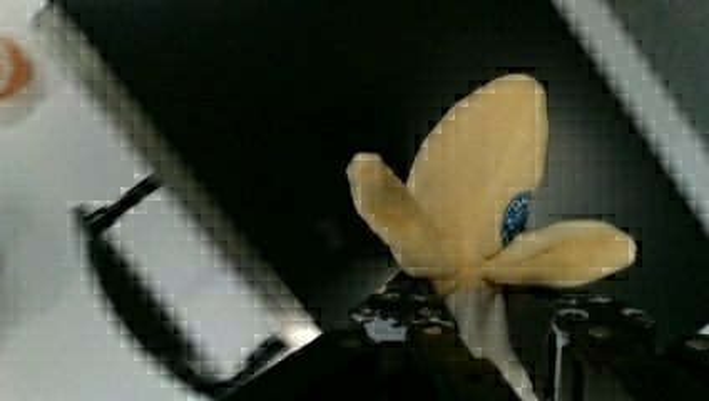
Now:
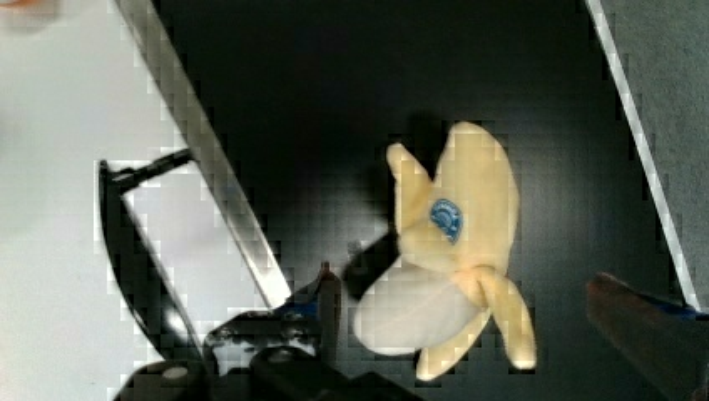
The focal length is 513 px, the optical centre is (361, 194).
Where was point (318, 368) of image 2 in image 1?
on the gripper
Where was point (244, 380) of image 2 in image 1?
on the gripper
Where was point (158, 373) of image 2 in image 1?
on the gripper
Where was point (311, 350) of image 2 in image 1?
on the gripper
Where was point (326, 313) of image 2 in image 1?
on the gripper
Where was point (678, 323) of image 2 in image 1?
on the gripper
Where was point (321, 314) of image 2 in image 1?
on the gripper
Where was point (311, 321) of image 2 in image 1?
on the gripper
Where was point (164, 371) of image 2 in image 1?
on the gripper
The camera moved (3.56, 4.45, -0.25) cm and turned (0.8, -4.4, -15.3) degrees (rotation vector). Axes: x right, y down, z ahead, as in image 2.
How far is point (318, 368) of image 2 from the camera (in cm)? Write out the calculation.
In image 1: it moves with the camera, so can't triangulate
Depth ≈ 9.7 cm
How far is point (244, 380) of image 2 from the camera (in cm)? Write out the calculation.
In image 1: it moves with the camera, so can't triangulate
Depth ≈ 10.1 cm
